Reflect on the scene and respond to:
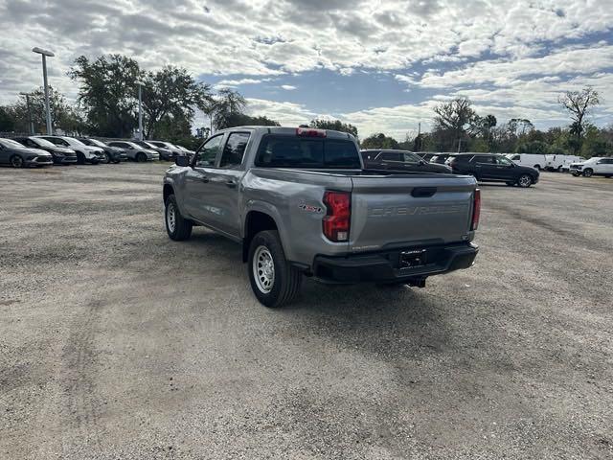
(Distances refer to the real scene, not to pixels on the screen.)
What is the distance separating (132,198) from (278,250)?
10073mm

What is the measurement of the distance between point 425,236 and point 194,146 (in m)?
49.9

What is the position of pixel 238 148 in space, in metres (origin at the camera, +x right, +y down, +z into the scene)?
(-0.86, -1.03, 5.25)

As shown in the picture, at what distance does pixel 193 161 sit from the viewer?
6.41 m

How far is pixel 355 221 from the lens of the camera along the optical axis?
350cm

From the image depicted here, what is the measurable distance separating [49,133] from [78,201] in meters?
25.1

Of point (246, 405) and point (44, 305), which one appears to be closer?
point (246, 405)

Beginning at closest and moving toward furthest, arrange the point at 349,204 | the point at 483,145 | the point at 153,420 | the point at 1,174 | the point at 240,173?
1. the point at 153,420
2. the point at 349,204
3. the point at 240,173
4. the point at 1,174
5. the point at 483,145

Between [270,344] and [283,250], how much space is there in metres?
0.89

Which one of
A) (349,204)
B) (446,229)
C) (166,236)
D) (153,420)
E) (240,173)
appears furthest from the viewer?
(166,236)

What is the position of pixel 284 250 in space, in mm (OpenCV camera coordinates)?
(-205, 196, 3984)

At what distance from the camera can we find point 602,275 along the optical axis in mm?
6172

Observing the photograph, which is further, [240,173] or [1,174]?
[1,174]

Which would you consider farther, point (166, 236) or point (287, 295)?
point (166, 236)

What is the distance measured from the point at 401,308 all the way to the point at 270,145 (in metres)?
2.42

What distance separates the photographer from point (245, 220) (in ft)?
15.4

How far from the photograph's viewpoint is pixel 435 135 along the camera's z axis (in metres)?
74.2

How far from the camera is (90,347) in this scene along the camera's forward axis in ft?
11.5

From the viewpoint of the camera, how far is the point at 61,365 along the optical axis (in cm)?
322

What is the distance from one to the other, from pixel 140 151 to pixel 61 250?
2855cm

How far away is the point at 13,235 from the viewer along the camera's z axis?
7512 mm

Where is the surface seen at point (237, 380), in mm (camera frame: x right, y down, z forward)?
(-514, 1116, 3098)

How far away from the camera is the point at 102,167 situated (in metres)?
25.7
